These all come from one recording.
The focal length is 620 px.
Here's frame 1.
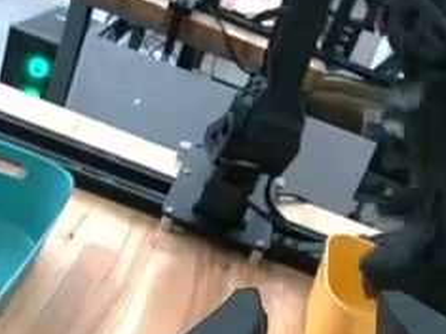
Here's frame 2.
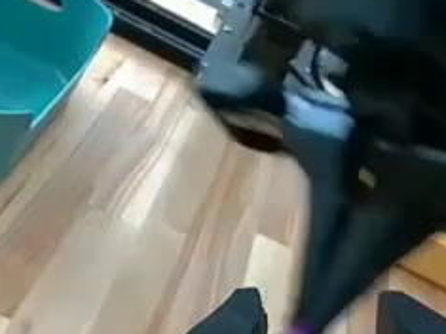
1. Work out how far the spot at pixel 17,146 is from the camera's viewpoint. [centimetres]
Around 41.9 centimetres.
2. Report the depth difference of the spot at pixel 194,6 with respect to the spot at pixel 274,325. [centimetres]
Roughly 36.7 centimetres.
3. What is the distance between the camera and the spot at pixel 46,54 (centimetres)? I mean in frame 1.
It's about 221.6 centimetres away.
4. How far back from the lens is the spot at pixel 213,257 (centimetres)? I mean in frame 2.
That's 48.1 centimetres.
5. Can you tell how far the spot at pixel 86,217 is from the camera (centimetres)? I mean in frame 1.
66.1 centimetres.
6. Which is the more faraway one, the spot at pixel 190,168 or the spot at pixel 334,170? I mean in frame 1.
My answer is the spot at pixel 334,170.
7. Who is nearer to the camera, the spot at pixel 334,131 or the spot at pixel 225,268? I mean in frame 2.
Going with the spot at pixel 334,131.
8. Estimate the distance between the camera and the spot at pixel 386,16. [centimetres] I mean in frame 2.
The depth is 20.8 centimetres.
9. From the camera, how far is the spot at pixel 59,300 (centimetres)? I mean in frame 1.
Roughly 53.2 centimetres.
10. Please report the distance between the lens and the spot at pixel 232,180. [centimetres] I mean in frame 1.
69.0 centimetres from the camera.
